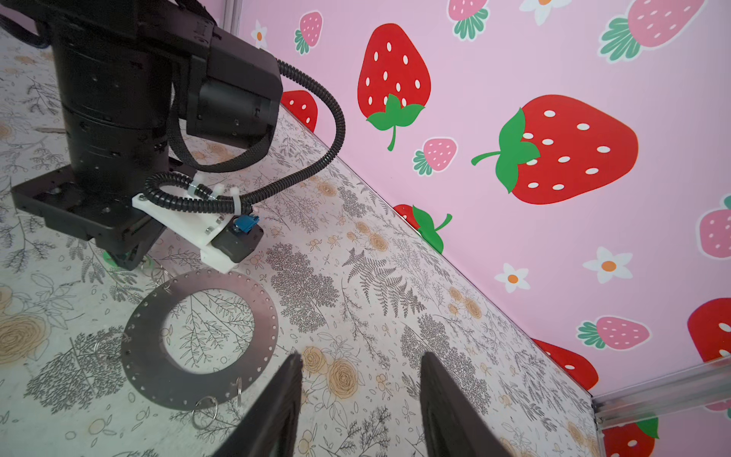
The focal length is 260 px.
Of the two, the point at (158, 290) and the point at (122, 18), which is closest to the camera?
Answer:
That would be the point at (122, 18).
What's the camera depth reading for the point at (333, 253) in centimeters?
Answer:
Depth: 42.1 cm.
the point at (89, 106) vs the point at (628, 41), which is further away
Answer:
That's the point at (628, 41).
